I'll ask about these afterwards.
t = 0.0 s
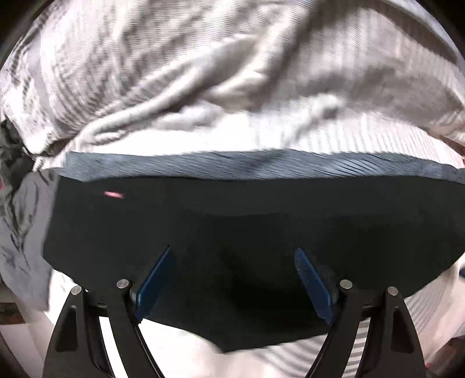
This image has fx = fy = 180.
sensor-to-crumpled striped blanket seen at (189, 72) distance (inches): 8
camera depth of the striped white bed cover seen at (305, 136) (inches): 9
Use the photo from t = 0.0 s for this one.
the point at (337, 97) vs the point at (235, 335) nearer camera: point at (235, 335)
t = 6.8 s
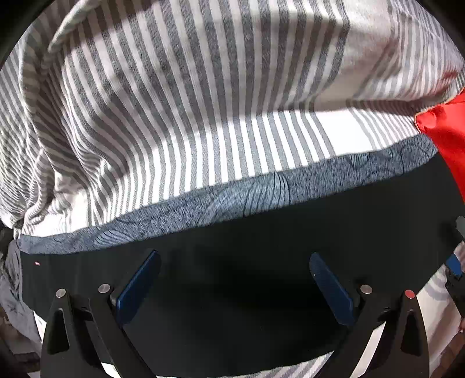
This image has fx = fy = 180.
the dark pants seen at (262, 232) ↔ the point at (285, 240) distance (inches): 1
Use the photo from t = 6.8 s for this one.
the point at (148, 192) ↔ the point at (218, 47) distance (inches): 8
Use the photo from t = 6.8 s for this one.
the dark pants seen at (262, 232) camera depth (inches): 7
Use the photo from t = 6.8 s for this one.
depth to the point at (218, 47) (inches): 5
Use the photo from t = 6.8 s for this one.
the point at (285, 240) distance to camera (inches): 7
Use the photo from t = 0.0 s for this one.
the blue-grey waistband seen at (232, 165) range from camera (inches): 7
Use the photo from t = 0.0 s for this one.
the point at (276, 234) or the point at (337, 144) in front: point at (276, 234)
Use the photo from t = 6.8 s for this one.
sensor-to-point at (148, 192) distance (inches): 9
